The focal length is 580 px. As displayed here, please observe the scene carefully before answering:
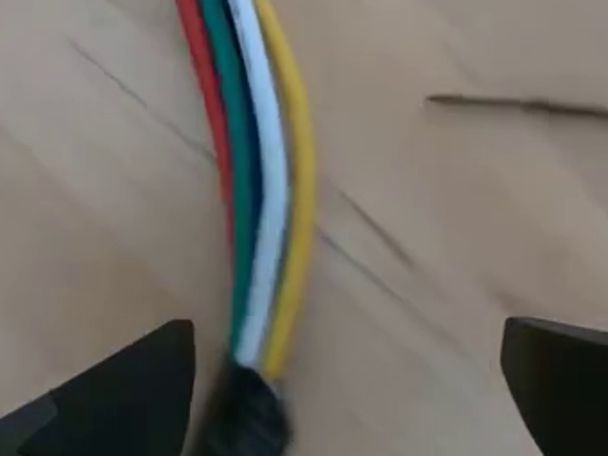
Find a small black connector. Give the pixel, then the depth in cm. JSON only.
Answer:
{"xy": [228, 444], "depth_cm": 12.9}

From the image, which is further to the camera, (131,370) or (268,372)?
(268,372)

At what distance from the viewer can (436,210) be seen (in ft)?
0.46

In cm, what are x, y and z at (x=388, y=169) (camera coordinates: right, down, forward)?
(2.0, -1.4, 13.8)

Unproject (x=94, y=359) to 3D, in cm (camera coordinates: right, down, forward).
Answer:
(-4.8, 3.0, 13.0)

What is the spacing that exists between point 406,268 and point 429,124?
0.03m

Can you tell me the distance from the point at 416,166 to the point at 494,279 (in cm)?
3.3

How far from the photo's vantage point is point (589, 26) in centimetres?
14.3

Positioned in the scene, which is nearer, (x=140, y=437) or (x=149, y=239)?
(x=140, y=437)

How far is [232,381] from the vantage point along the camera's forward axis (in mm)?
130

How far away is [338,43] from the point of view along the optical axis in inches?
5.34

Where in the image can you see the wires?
[255, 148]

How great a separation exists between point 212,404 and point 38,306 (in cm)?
4.5

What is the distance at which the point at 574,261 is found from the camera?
144 millimetres

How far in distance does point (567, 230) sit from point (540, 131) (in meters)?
0.03

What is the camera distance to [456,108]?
0.458 feet

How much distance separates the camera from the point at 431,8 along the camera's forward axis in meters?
0.14

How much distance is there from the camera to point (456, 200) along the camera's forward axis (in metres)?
0.14

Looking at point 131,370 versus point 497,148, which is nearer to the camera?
point 131,370
